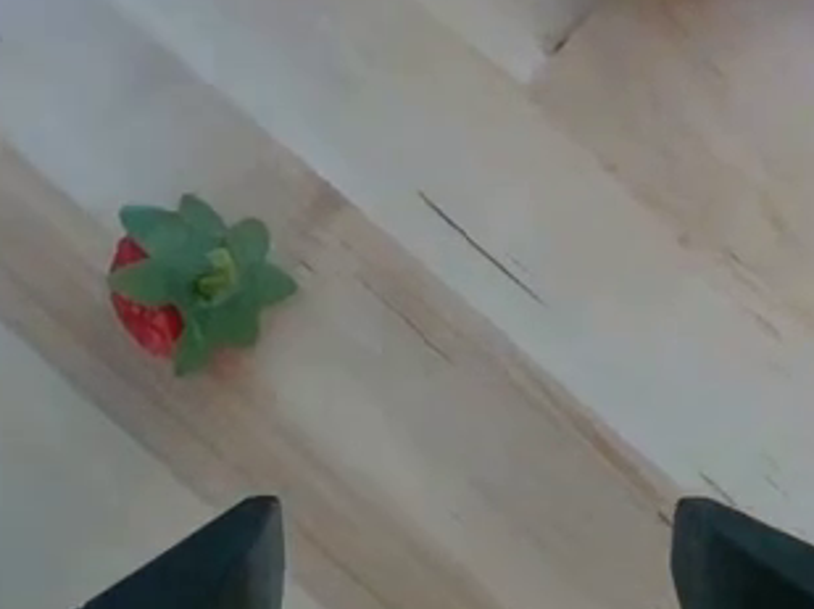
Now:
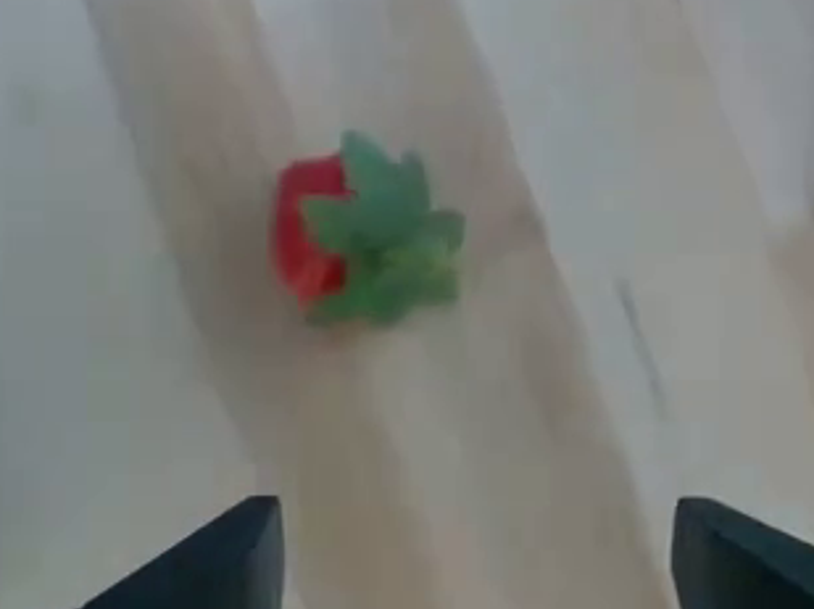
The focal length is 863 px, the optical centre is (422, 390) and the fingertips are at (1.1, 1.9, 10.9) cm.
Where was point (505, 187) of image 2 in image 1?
[296, 183]
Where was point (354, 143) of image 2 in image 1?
[129, 215]
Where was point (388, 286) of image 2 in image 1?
[224, 306]
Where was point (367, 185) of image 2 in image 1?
[154, 241]
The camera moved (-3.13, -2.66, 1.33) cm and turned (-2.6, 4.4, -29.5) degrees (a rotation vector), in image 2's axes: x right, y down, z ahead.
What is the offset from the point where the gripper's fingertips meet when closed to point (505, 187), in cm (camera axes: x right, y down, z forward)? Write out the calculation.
In image 1: (296, 183)
Lens distortion: small
Without the rotation = (296, 183) rotated by (2.6, -4.4, 29.5) degrees = (360, 88)
Shift in x = 360 - 505 = -145 px
Pixels from centre = 360 - 422 = -62 px
Depth = (focal length * move right - pixels from centre * move ahead) / shift = (863 * (-3.13) - (-62) * 1.33) / (-145) = (-2701.19 - (-82.46)) / (-145) = -2618.73 / (-145) = 18.1 cm
Right of the camera = (x - centre x) * depth / focal length = (505 - 422) * 18.1 / 863 = 1.7 cm
Down from the camera = (y - centre y) * depth / focal length = (187 - 390) * 18.1 / 863 = -4.3 cm
Offset = (right, down, depth) - fingertips = (1.7, -4.3, 18.1) - (1.1, 1.9, 10.9) = (0.6, -6.2, 7.2) cm
If I closed now, would that point be between the fingertips? no
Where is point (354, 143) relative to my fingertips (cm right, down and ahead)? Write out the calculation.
In image 1: (129, 215)
Lens distortion: small
Without the rotation = (129, 215) rotated by (2.6, -4.4, 29.5) degrees = (192, 27)
Shift in x = 192 - 354 = -162 px
Pixels from centre = 192 - 422 = -230 px
Depth = (focal length * move right - pixels from centre * move ahead) / shift = (863 * (-3.13) - (-230) * 1.33) / (-162) = (-2701.19 - (-305.9)) / (-162) = -2395.29 / (-162) = 14.8 cm
Right of the camera = (x - centre x) * depth / focal length = (354 - 422) * 14.8 / 863 = -1.2 cm
Down from the camera = (y - centre y) * depth / focal length = (143 - 390) * 14.8 / 863 = -4.2 cm
Offset = (right, down, depth) - fingertips = (-1.2, -4.2, 14.8) - (1.1, 1.9, 10.9) = (-2.3, -6.1, 3.9) cm
If I closed now, would that point be between the fingertips? no
